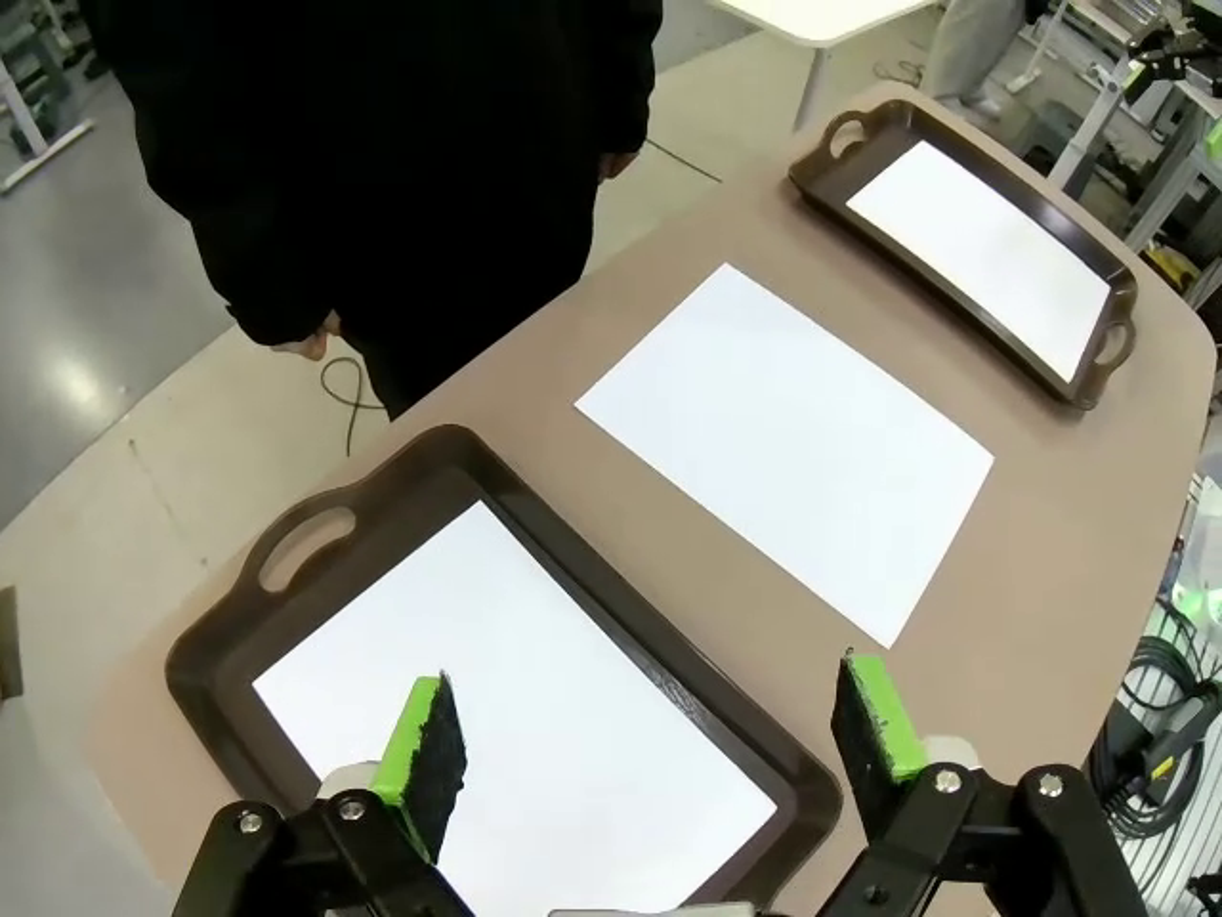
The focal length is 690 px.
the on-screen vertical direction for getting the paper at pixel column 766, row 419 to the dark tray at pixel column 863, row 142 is up
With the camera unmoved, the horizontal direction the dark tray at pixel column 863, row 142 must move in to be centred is left.
